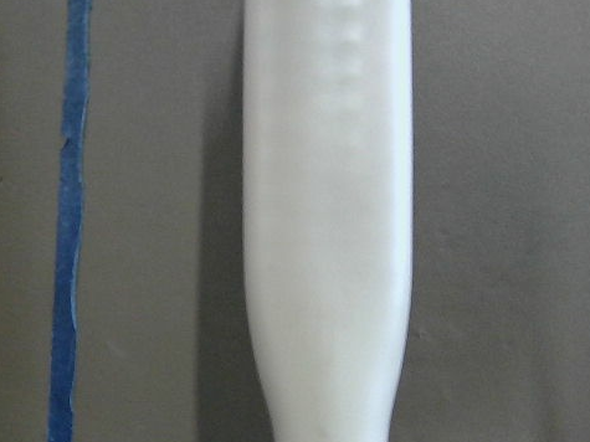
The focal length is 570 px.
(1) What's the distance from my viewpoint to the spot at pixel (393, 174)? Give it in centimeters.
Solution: 14.4 cm, roughly.
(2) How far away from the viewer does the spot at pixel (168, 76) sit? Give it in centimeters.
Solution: It's roughly 21.6 cm from the lens.
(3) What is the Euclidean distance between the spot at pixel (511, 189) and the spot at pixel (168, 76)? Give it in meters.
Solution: I'd say 0.132 m.
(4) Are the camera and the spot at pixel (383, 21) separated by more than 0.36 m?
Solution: no
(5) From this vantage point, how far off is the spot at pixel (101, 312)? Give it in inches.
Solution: Around 8.4 in.
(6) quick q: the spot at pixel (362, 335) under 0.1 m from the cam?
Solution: no
